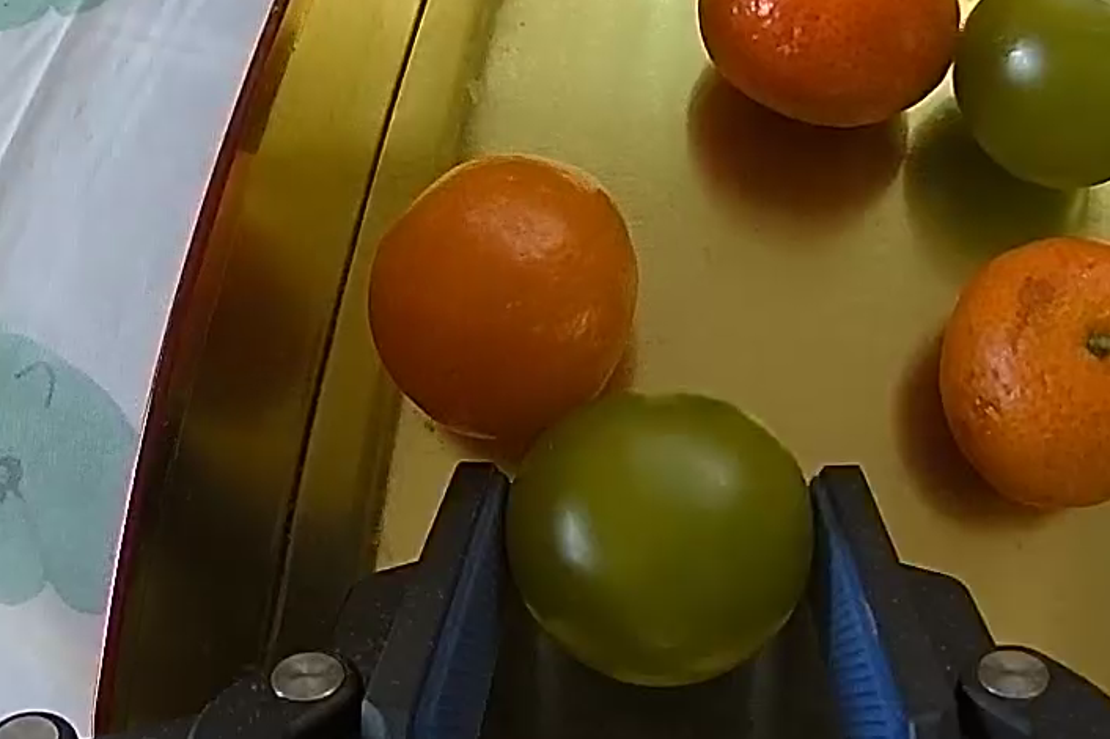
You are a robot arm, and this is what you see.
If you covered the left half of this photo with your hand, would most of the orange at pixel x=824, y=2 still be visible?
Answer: Yes
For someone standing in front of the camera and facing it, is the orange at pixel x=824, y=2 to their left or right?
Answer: Left
